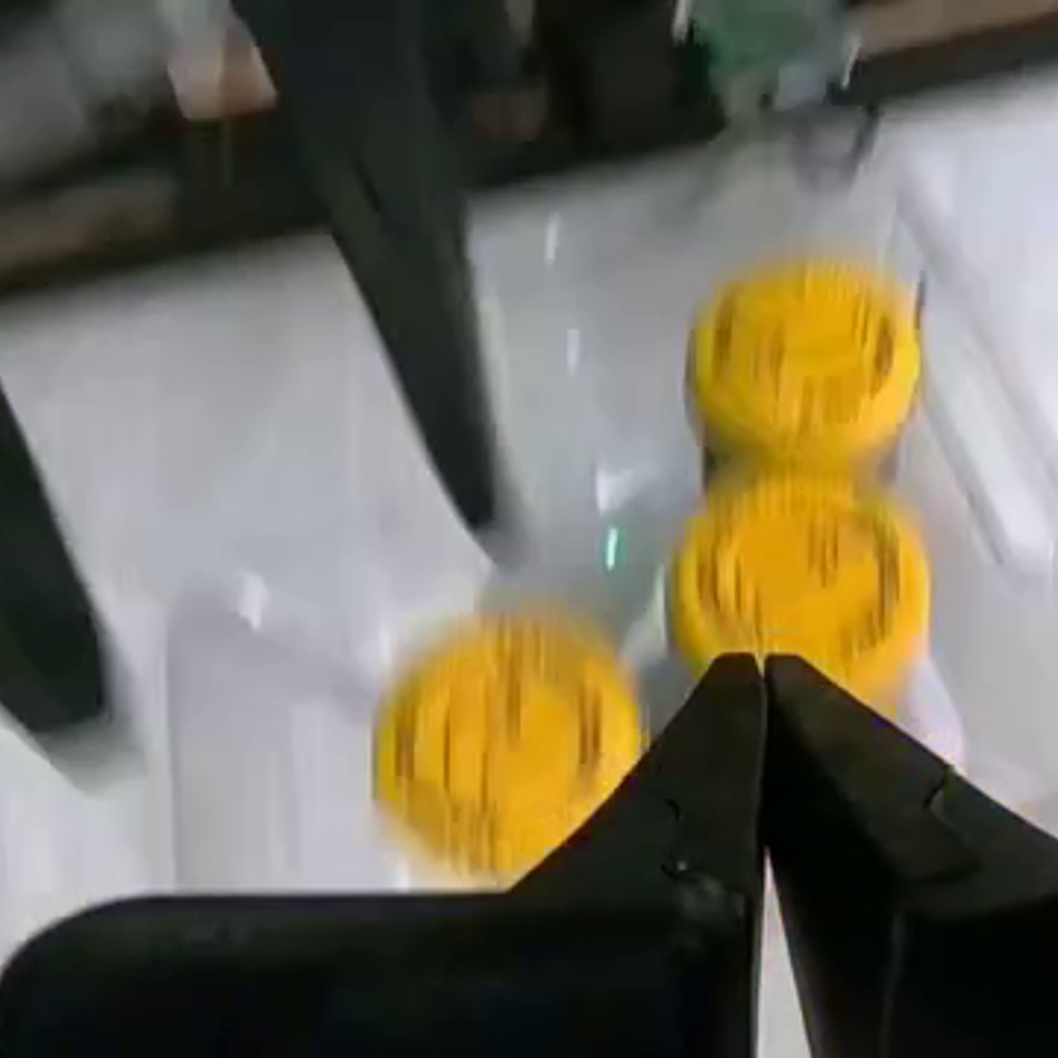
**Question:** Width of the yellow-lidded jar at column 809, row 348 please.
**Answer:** roughly 4.8cm

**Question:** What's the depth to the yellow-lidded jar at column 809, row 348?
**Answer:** roughly 20.4cm

